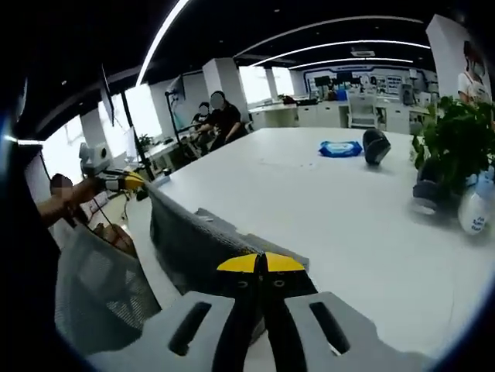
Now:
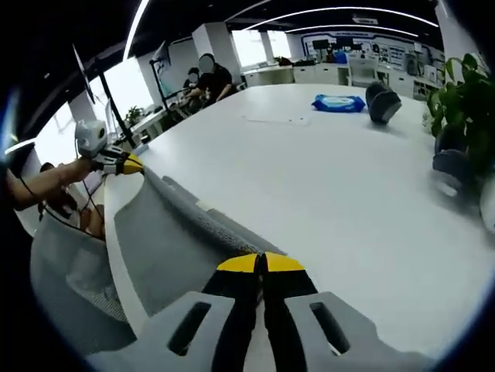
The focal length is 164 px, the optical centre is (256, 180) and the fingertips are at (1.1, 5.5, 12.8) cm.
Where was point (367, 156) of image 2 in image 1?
[362, 194]
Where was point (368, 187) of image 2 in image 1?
[362, 215]
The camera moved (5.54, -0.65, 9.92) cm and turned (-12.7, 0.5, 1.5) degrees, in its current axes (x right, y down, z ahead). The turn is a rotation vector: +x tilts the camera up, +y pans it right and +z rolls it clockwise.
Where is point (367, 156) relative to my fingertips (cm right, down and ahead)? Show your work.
Same point in image 1: (362, 194)
Lens distortion: too large to triangulate
Depth by eye ≈ 26.1 cm
Right of the camera ≈ 21.5 cm
Down from the camera ≈ -4.6 cm
Offset = (right, down, depth) − fingertips = (21.5, -4.6, 26.1) − (1.1, 5.5, 12.8) = (20.4, -10.1, 13.3) cm
Between the fingers? no
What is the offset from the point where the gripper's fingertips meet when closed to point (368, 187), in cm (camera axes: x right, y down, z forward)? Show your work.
Same point in image 1: (362, 215)
Lens distortion: too large to triangulate
Depth by eye ≈ 21.1 cm
Right of the camera ≈ 17.4 cm
Down from the camera ≈ 1.0 cm
Offset = (right, down, depth) − fingertips = (17.4, 1.0, 21.1) − (1.1, 5.5, 12.8) = (16.3, -4.5, 8.3) cm
Between the fingers? no
